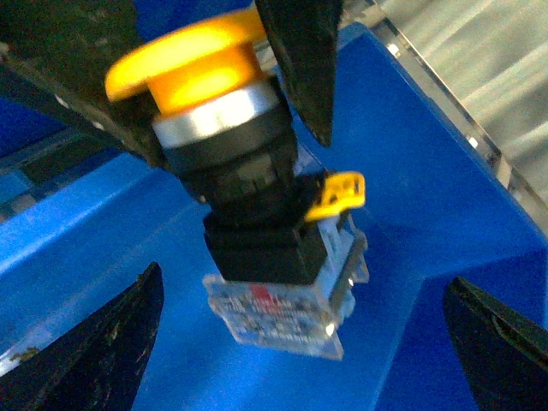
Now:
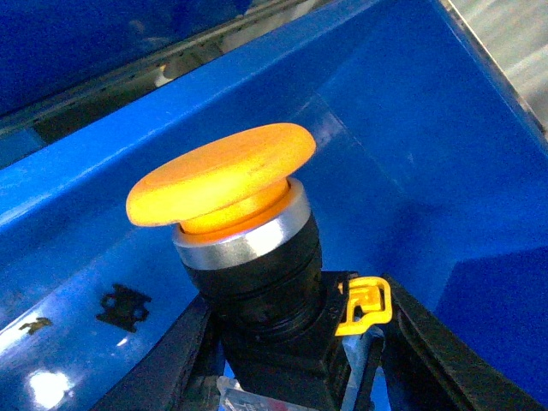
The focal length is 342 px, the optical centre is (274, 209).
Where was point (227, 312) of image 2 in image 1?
on the gripper
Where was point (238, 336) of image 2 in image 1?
on the gripper
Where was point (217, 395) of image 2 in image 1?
on the gripper
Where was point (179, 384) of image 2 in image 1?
on the gripper
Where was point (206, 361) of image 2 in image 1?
on the gripper
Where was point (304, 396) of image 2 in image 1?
on the gripper
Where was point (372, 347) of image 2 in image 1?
on the gripper
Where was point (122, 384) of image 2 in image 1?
on the gripper
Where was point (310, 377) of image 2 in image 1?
on the gripper
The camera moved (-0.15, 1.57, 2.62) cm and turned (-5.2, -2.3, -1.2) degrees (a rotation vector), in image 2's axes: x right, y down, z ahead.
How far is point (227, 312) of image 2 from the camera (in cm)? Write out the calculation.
In image 1: it moves with the camera, so can't triangulate
Estimated depth: about 7.3 cm
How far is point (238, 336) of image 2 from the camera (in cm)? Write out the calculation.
In image 1: it moves with the camera, so can't triangulate
Estimated depth: about 7.6 cm
